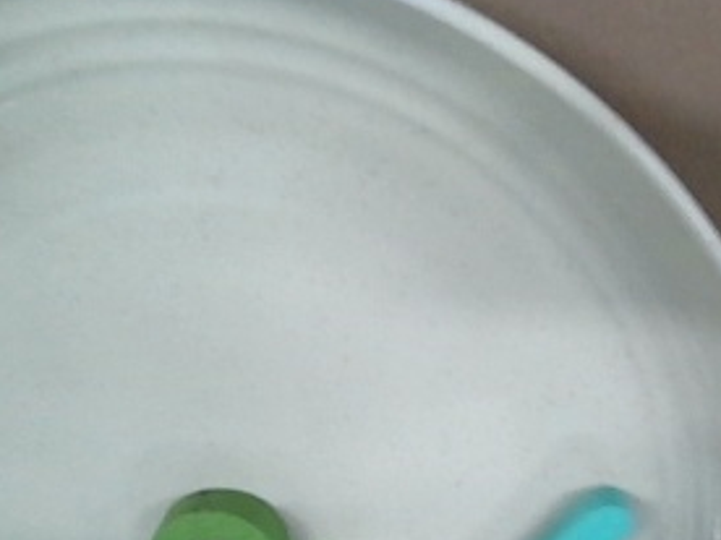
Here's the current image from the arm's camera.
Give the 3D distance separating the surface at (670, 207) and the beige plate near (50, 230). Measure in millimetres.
98 millimetres
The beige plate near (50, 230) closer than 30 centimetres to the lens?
yes
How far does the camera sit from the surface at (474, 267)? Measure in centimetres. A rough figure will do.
16 centimetres
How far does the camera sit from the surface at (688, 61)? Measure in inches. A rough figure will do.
6 inches
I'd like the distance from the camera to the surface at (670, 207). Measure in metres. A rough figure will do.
0.14 metres
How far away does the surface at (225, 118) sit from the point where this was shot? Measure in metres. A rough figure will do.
0.16 metres
